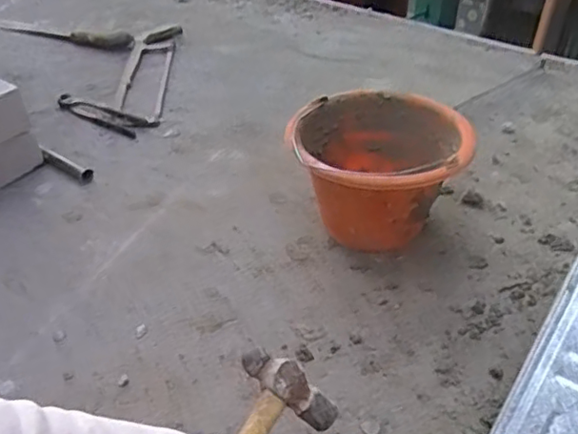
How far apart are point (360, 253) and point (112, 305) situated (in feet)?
1.190

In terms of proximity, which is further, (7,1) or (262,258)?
(7,1)

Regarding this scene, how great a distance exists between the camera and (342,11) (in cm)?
174.0

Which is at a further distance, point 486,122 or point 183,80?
point 183,80

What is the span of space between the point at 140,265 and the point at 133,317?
0.324 feet

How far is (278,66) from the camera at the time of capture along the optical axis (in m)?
1.430

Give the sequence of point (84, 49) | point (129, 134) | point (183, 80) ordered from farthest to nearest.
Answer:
point (84, 49), point (183, 80), point (129, 134)

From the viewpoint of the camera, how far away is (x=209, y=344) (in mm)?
772

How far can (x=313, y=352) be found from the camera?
2.496ft

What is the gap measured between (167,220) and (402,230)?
366mm

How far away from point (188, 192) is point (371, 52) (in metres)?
0.647

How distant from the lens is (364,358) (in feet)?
2.485

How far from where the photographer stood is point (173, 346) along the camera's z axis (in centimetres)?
76.7

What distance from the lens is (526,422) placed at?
0.219 meters

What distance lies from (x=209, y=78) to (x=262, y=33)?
30.0 cm

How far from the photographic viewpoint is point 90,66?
4.663 ft

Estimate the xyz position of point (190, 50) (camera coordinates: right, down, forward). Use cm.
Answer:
(-23.4, -39.6, 148.2)

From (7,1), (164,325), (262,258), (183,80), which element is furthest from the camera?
(7,1)

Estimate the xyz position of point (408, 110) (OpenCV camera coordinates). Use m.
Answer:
(0.182, -0.162, 0.951)

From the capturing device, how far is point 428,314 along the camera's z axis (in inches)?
31.64

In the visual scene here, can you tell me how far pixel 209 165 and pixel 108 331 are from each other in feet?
1.315

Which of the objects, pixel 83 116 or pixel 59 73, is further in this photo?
pixel 59 73

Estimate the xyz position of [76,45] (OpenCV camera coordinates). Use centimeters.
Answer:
(-51.3, -41.2, 149.5)
